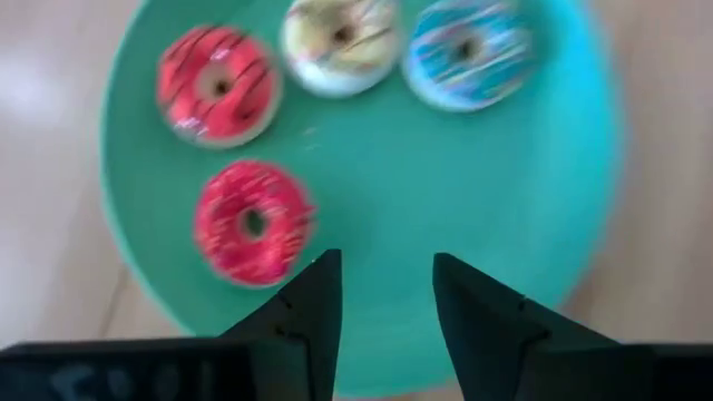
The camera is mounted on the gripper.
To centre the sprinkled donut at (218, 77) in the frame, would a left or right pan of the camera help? Left
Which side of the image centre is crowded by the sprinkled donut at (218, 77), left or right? Left
